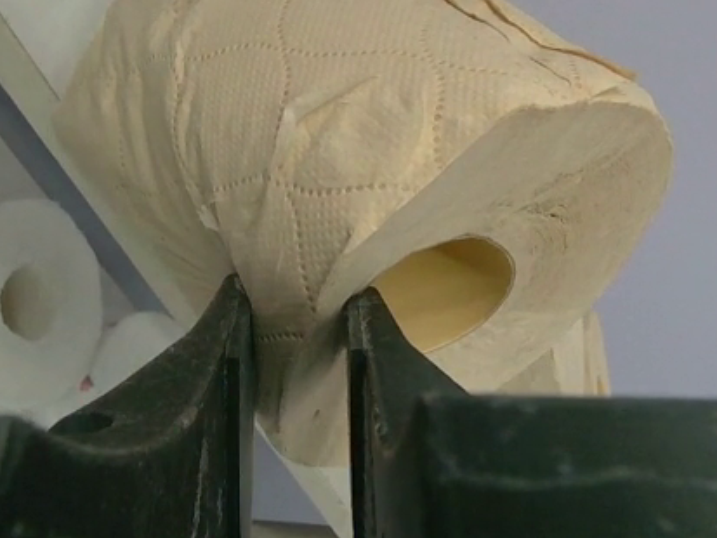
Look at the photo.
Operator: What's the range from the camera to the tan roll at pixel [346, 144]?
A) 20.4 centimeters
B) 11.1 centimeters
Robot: B) 11.1 centimeters
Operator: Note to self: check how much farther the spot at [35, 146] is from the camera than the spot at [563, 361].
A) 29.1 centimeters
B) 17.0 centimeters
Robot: A) 29.1 centimeters
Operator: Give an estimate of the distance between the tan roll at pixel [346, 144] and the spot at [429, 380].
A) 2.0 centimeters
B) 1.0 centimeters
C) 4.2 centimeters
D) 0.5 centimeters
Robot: C) 4.2 centimeters
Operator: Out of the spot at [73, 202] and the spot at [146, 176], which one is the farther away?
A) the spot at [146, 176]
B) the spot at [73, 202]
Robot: B) the spot at [73, 202]
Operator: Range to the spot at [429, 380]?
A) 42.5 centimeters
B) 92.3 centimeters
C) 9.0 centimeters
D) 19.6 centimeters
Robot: C) 9.0 centimeters
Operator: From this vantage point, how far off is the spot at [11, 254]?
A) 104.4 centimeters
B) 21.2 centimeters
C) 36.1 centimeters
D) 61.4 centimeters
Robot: C) 36.1 centimeters
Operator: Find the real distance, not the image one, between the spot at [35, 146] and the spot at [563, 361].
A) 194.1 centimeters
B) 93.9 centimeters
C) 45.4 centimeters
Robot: C) 45.4 centimeters
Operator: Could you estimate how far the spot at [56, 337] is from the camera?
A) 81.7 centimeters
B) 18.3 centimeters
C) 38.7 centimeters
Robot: C) 38.7 centimeters
